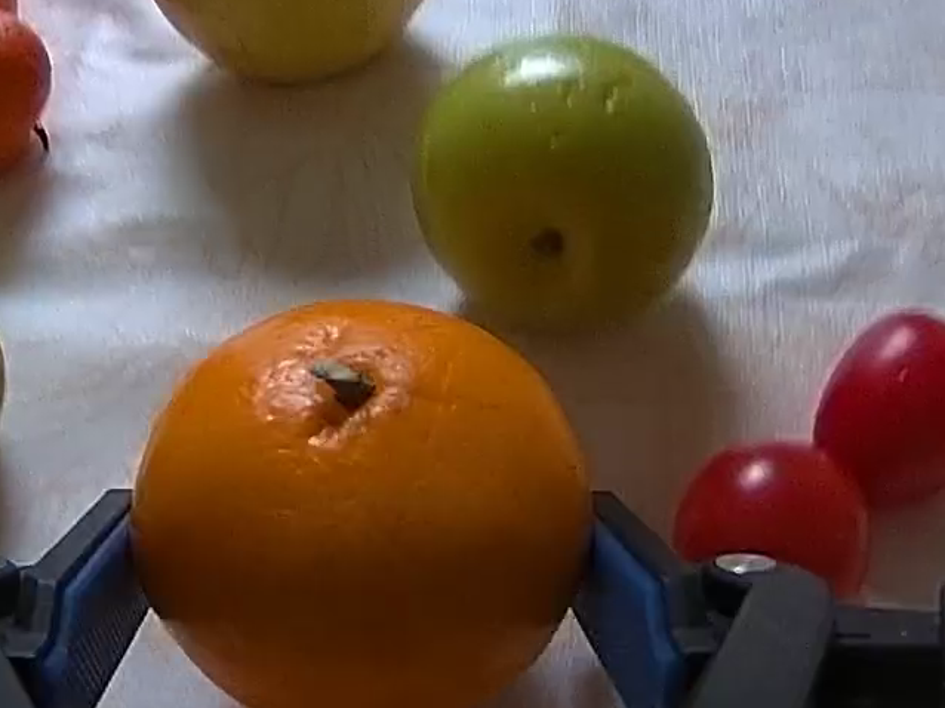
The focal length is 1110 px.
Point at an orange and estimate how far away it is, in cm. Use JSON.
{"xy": [357, 492], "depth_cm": 11.1}
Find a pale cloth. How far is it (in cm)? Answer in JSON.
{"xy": [876, 31], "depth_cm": 25.9}
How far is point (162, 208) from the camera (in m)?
0.245
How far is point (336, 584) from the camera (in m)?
0.110
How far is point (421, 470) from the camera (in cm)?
11.3
